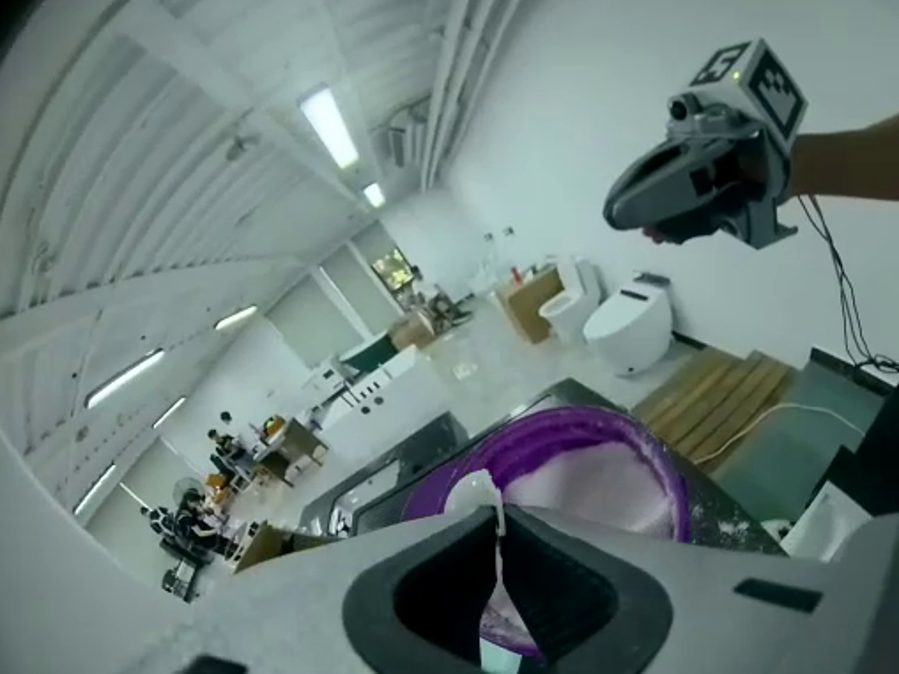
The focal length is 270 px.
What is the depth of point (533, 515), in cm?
9.2
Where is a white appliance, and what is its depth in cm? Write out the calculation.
Position in the image: (568, 312)
Edges: (557, 336), (587, 262)
Size in the image = sqrt((587 - 557)^2 + (336 - 262)^2) = 80 px
Physical size ≈ 73.0 cm
Distance = focal length * physical size / size in the image = 270 * 73.0 / 80 = 246.4 cm
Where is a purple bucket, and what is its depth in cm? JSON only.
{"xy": [517, 453], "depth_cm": 23.5}
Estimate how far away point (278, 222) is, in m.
2.471
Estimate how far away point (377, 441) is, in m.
3.041
